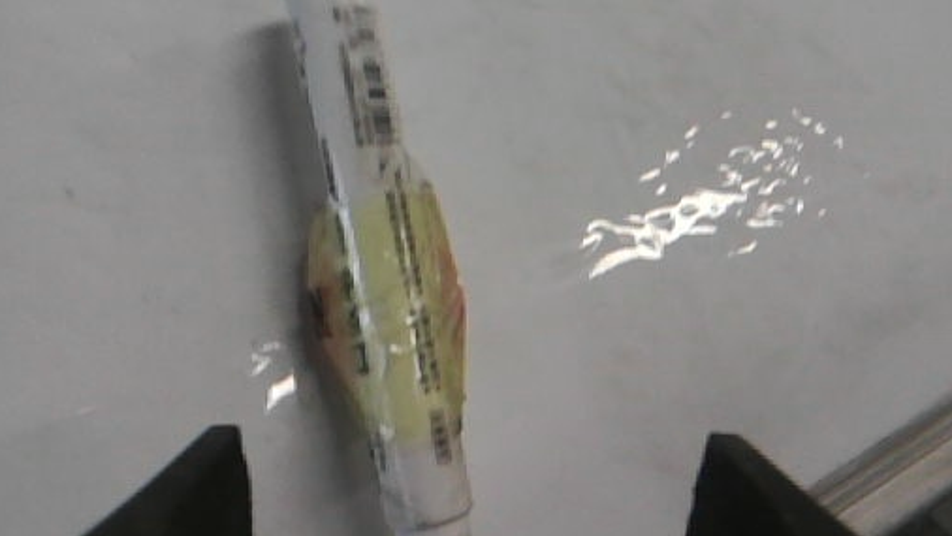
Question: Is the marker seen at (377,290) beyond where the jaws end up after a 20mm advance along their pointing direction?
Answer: Yes

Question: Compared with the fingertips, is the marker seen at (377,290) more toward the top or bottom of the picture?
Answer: The marker seen at (377,290) is nearer the top of the picture than the fingertips.

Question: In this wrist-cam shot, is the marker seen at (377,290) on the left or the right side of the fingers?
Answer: To grasp the marker seen at (377,290), the jaws have to slide left.

